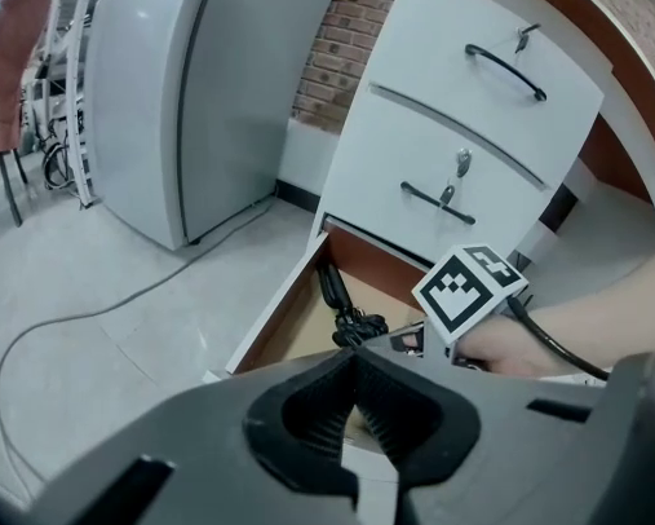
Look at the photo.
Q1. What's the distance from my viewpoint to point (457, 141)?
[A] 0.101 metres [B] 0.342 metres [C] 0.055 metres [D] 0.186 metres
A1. [D]

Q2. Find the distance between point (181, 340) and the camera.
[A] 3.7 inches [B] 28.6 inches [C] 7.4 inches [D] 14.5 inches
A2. [D]

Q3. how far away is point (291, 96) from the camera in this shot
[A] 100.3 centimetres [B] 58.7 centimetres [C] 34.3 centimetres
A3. [B]

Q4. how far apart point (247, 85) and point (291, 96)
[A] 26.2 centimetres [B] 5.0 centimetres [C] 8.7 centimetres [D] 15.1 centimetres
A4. [A]

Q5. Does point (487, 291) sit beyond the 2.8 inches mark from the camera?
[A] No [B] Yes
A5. [B]

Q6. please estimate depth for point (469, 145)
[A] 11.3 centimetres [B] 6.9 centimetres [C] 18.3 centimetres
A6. [C]

